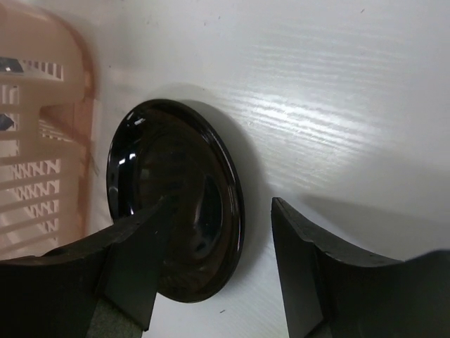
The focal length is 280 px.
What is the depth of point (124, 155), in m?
0.23
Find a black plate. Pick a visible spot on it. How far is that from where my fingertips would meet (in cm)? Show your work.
Where the fingertips would meet: pixel (220, 202), depth ≈ 14.9 cm
Black plate: pixel (167, 153), depth ≈ 20.8 cm
Ahead = object depth − fingertip depth = 20.8 − 14.9 = 5.9 cm
Right of the fingertips ≈ -4.2 cm
Down from the fingertips ≈ -3.0 cm
Straight-line distance = √(ahead² + right² + down²) = √(5.9² + (-4.2)² + (-3.0)²) = 7.8 cm
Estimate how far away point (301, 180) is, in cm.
15.4
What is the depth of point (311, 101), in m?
0.14
